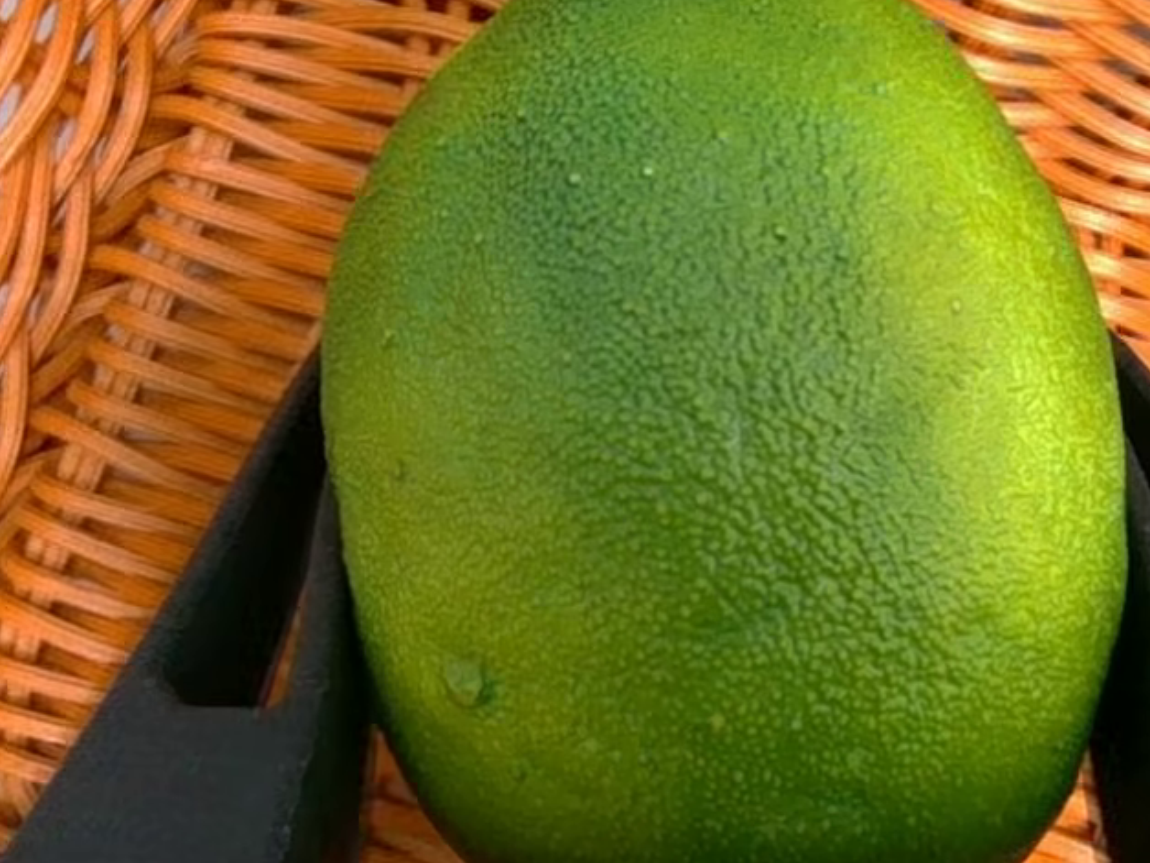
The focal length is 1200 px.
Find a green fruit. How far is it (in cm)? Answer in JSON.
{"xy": [727, 420], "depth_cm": 8.1}
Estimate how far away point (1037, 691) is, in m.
0.087
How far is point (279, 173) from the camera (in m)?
0.155
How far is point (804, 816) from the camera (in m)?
0.083
